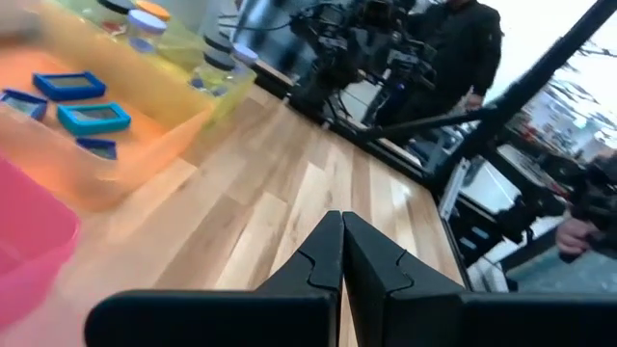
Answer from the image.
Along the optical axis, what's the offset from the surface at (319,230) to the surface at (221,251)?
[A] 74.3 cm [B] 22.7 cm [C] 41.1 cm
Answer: [B] 22.7 cm
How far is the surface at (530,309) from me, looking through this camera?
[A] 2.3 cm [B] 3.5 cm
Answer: [B] 3.5 cm
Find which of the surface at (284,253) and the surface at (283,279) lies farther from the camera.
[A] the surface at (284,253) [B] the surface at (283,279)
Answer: [A] the surface at (284,253)
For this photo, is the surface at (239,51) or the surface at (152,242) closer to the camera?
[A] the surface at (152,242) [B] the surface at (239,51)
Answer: [A] the surface at (152,242)
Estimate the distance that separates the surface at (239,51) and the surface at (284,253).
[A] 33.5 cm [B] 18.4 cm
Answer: [A] 33.5 cm
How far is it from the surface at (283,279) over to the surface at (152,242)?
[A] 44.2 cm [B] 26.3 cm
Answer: [B] 26.3 cm
